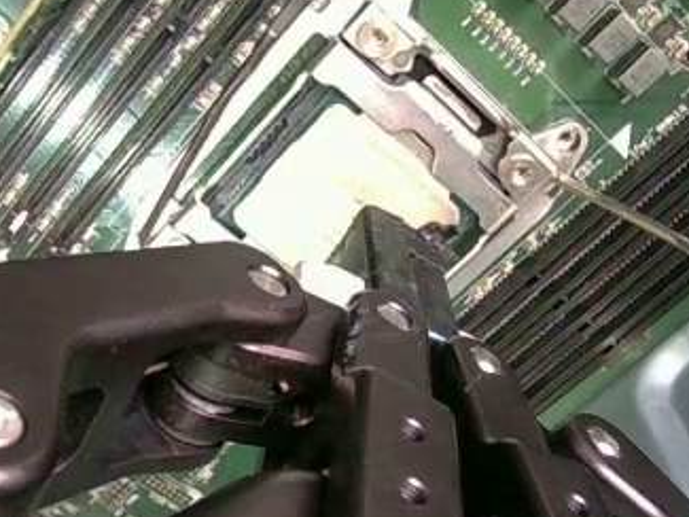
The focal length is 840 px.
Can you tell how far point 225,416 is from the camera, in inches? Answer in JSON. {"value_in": 4.4}
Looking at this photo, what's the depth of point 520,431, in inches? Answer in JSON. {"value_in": 4.4}
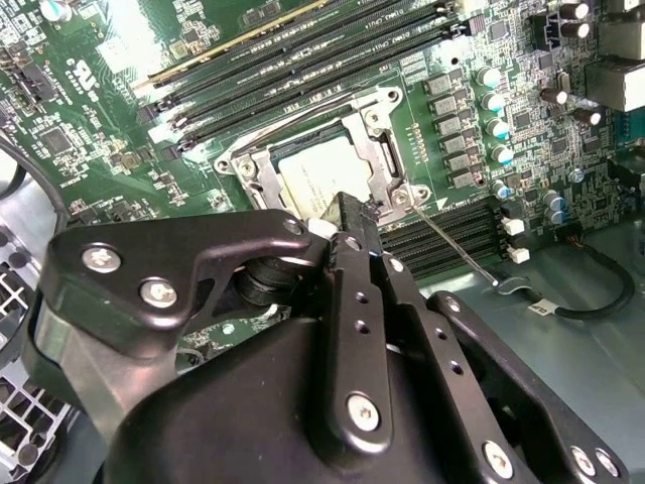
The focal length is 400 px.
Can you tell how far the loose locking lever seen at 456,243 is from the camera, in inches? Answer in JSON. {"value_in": 9.2}
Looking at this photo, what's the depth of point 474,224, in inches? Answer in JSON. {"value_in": 9.0}
